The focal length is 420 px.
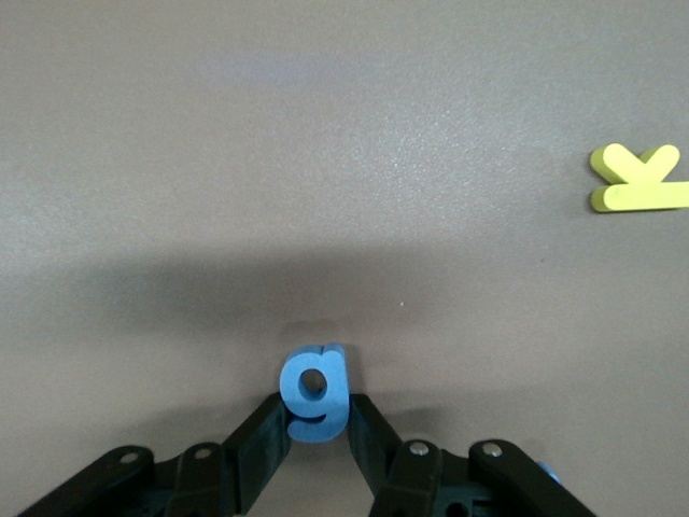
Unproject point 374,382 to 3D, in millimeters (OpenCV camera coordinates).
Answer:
(10, 44, 150)

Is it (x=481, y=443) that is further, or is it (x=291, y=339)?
(x=291, y=339)

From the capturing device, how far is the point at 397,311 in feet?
0.484

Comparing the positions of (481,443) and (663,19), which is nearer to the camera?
(481,443)

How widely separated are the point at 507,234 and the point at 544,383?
56 mm

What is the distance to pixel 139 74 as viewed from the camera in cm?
14.2

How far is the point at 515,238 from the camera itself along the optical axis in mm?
145

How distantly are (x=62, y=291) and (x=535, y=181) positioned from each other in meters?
0.172

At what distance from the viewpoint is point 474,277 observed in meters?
0.146

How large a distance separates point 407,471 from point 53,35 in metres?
0.176

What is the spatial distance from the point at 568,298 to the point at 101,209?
16.8cm

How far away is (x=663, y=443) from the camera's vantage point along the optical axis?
150mm

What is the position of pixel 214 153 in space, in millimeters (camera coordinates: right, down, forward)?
(-46, -37, 144)

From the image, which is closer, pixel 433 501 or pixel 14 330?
pixel 433 501

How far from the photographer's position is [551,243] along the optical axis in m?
0.145

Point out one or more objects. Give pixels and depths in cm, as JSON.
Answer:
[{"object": "yellow letter", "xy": [637, 178], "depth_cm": 13.6}]

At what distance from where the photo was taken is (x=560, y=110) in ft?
0.461

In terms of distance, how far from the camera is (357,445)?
13.4cm
